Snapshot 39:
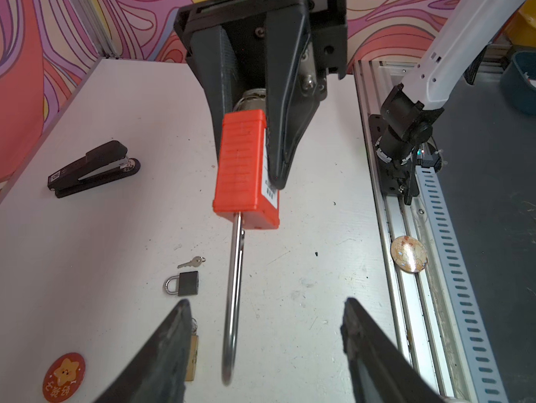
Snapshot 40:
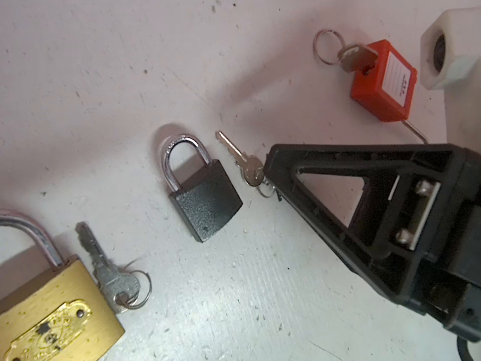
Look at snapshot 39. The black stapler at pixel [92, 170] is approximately 66 mm in width.
